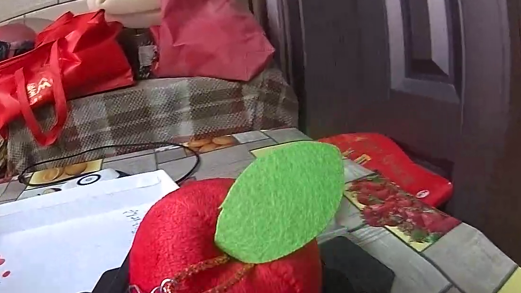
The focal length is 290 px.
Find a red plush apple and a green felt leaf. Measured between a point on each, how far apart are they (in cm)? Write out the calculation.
Red plush apple: pixel (227, 273), depth ≈ 7.5 cm
Green felt leaf: pixel (279, 202), depth ≈ 7.5 cm
Gap in the image plane ≈ 2.4 cm
Depth gap = 7.5 − 7.5 = 0.0 cm
Distance = √(gap in the image plane² + depth gap²) = √(2.4² + 0.0²) = 2.4 cm
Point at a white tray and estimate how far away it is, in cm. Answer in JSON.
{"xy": [38, 254], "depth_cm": 26.1}
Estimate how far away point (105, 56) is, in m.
0.598
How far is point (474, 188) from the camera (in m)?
0.397
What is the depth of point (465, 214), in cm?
42.2
